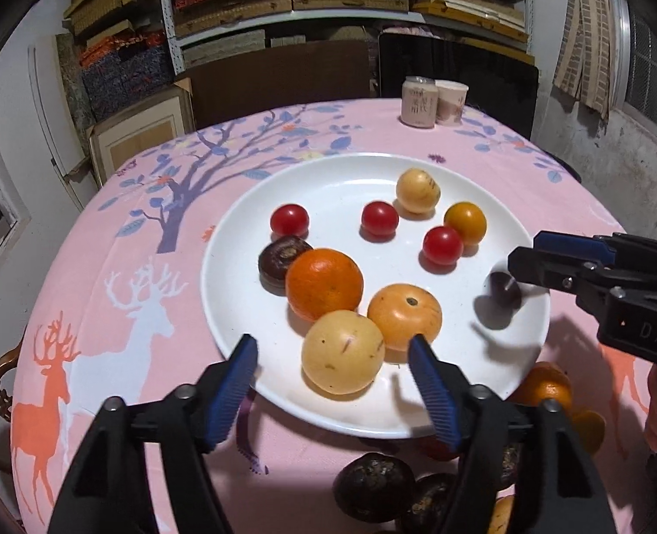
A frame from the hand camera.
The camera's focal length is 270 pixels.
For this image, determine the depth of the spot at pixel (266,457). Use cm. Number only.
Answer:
12.3
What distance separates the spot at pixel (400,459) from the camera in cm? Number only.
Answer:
10.7
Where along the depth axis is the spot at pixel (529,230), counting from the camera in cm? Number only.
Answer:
23.0
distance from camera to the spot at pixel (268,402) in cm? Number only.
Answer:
14.6
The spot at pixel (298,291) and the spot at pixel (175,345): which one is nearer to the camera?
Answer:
spot at pixel (298,291)
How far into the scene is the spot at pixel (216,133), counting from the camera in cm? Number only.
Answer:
45.6
